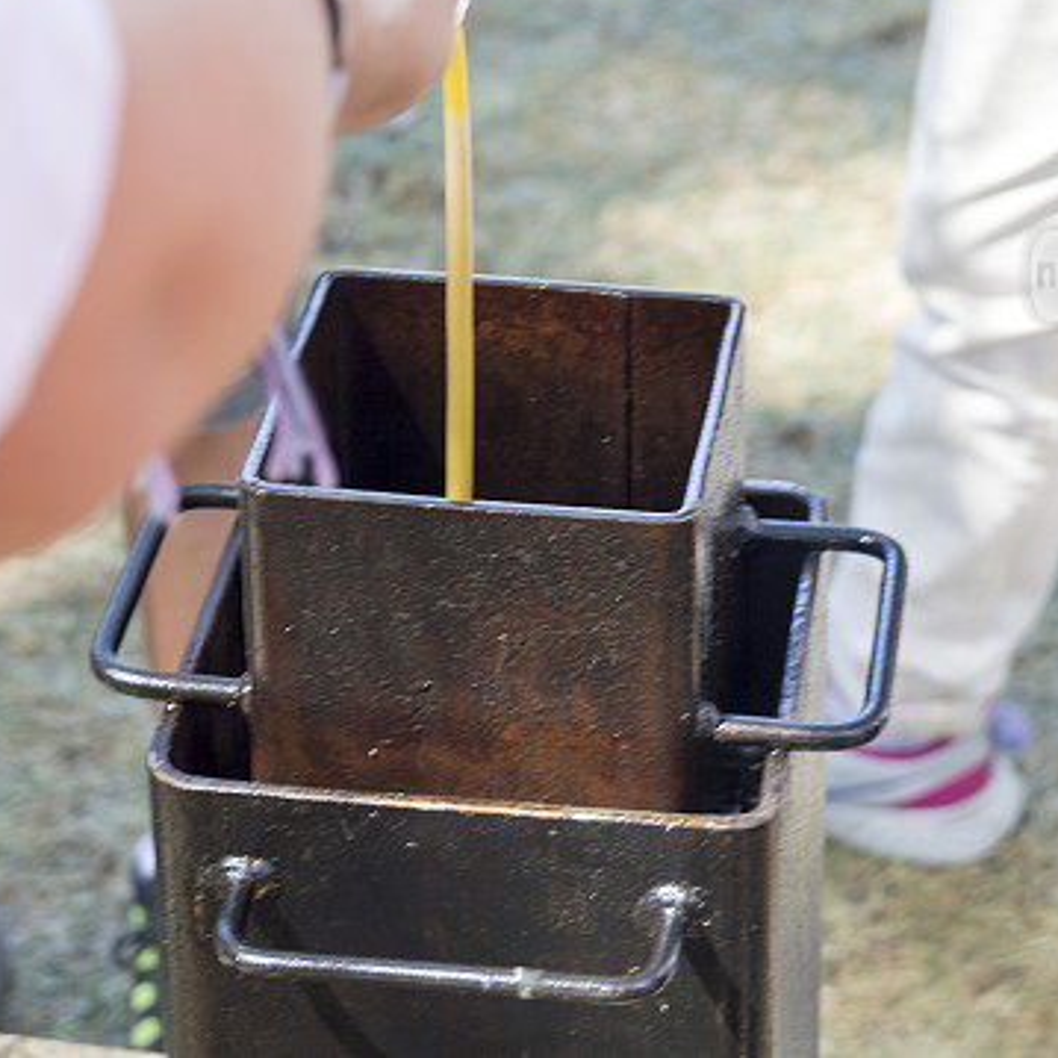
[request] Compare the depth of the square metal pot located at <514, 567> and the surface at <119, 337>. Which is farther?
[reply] square metal pot located at <514, 567>
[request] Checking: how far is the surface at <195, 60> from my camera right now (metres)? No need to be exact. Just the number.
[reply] 0.9
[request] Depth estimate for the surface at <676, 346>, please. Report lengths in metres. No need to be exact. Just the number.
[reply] 1.3
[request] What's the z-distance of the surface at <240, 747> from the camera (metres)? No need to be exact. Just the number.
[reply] 1.3
